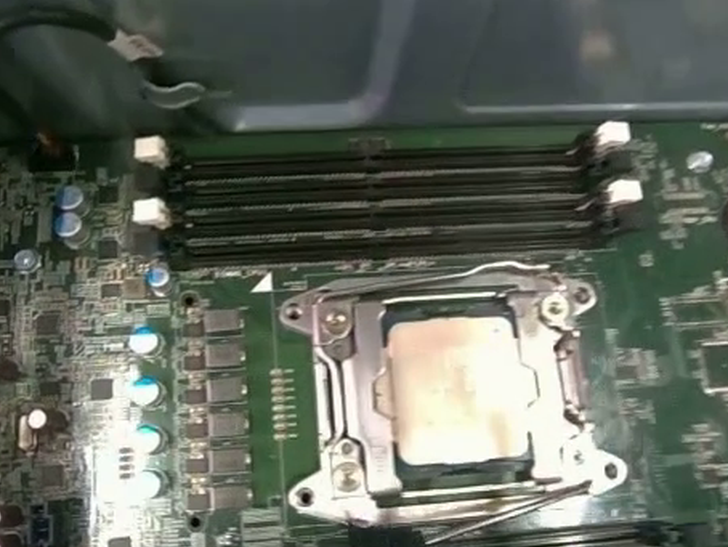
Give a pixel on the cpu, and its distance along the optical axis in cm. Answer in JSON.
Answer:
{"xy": [451, 390], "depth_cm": 19.1}

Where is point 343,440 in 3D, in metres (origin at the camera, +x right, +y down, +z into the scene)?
(-0.006, 0.050, 0.188)

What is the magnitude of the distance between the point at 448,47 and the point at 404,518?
13.9 cm

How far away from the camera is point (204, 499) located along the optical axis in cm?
18.1

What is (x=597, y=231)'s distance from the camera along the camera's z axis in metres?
0.211

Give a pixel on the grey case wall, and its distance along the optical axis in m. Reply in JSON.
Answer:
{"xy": [478, 15], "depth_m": 0.177}

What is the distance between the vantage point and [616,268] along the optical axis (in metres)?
0.218

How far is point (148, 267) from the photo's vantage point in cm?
19.9

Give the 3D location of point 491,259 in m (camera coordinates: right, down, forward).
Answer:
(0.042, -0.005, 0.213)

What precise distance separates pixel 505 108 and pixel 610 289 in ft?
0.233

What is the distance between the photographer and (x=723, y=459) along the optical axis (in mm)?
202

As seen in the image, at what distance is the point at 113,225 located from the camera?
20.4cm

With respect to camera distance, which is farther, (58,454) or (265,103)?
(265,103)

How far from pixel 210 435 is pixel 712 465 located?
15.8 centimetres

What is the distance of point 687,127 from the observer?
9.36 inches

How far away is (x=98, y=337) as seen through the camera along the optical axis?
0.193 m

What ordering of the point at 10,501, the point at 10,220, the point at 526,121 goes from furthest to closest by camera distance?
the point at 526,121 → the point at 10,220 → the point at 10,501

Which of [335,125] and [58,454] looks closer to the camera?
[58,454]

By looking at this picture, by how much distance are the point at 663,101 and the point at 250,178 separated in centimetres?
14.6

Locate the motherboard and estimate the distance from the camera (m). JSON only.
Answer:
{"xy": [26, 209], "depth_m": 0.203}
